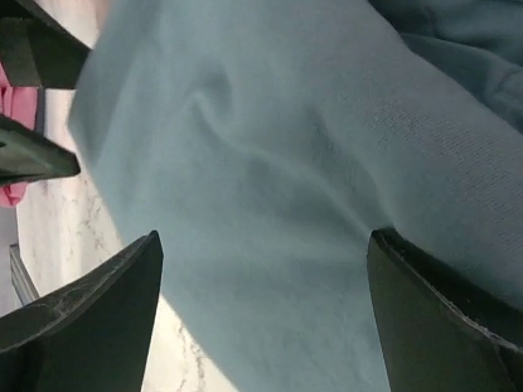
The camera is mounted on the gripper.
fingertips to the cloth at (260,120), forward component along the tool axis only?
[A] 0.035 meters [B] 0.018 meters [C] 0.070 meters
A

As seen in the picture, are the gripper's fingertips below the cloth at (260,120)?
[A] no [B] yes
B

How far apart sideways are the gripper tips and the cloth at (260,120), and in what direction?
0.001 meters left

